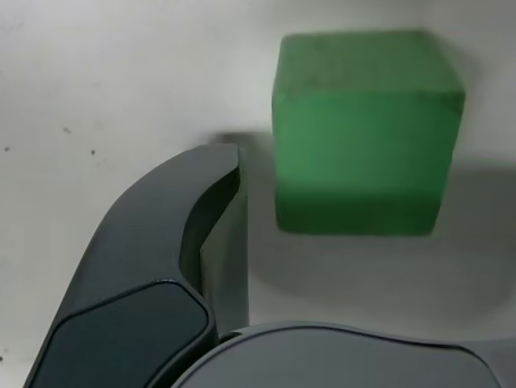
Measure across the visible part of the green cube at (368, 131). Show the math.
True size ≈ 5.2 cm
Endpoints: (368, 32), (368, 233)
Apparent size = 233 - 32 = 201 px
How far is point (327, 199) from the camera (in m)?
0.103
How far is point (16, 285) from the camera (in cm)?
20.0
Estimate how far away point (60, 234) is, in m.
0.177
